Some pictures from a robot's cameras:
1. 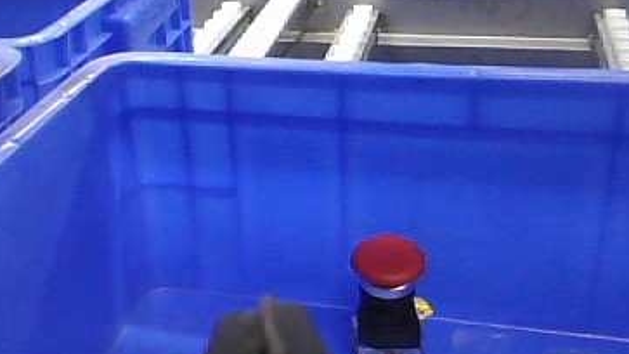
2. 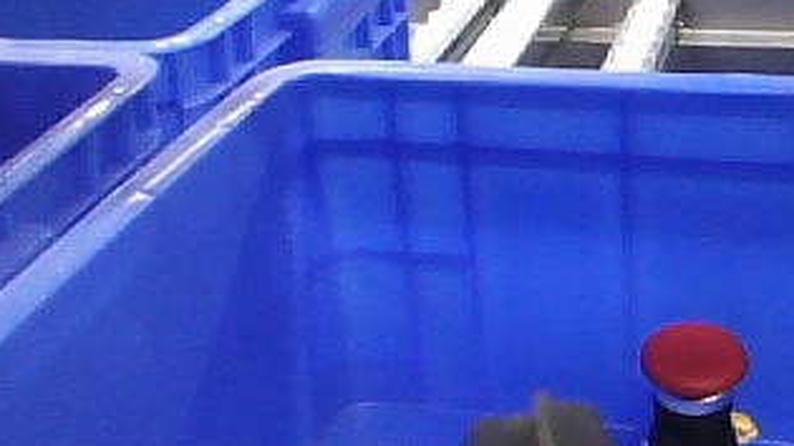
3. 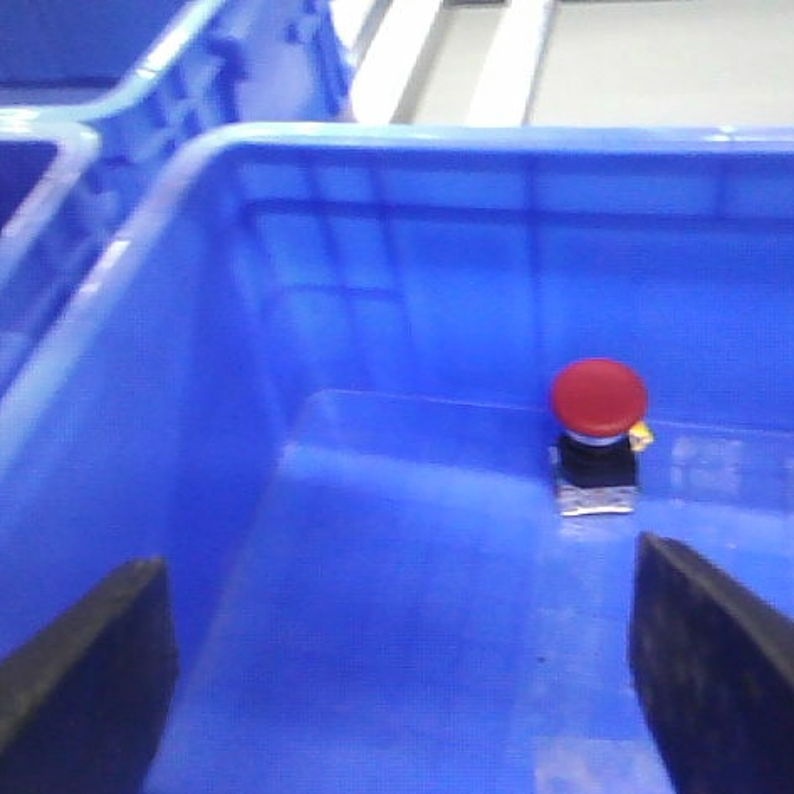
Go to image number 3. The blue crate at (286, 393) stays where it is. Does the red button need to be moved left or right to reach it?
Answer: Left.
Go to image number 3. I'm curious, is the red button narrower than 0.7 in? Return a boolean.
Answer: False
